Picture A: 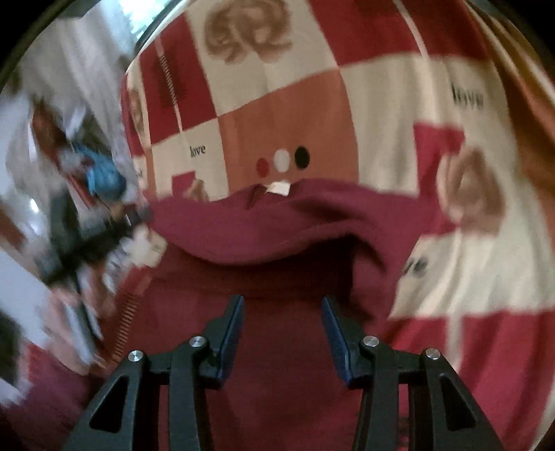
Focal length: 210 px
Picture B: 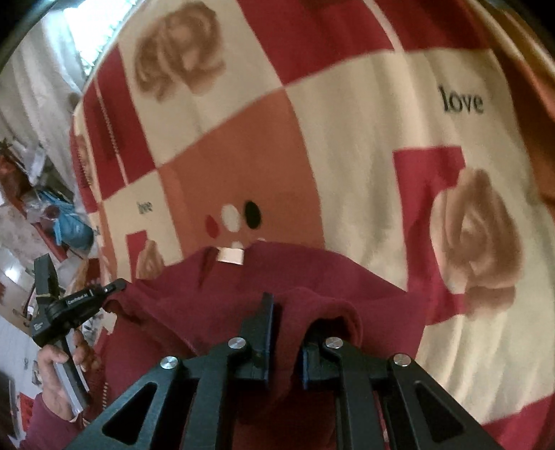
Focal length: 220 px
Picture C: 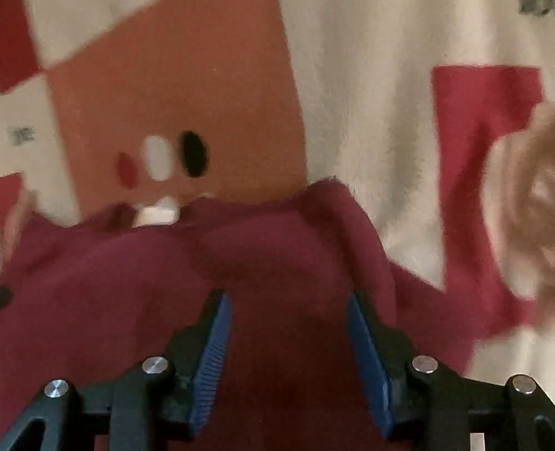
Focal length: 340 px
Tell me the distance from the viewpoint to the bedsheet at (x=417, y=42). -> Roughly 15.8 cm.
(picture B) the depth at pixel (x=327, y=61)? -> Roughly 16.8 cm.
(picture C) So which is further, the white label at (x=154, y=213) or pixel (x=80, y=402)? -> The white label at (x=154, y=213).
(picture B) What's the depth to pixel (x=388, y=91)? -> Roughly 15.6 cm.
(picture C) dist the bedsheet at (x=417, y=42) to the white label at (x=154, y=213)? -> Roughly 21.8 cm.
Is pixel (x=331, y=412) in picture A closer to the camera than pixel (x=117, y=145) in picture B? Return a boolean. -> True
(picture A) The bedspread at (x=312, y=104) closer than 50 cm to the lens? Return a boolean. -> True
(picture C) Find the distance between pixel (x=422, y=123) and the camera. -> Roughly 17.1 cm.
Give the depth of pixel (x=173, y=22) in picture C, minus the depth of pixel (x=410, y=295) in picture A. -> 5.3 cm.
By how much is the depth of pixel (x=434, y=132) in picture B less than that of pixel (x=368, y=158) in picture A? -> 9.1 cm.
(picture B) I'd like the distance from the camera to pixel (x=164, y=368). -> Roughly 5.6 cm.
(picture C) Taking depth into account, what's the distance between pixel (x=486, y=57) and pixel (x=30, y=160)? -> Roughly 43.3 cm.
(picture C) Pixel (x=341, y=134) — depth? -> Roughly 19.3 cm.
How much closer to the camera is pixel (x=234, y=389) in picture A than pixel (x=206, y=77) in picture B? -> 7.5 cm.
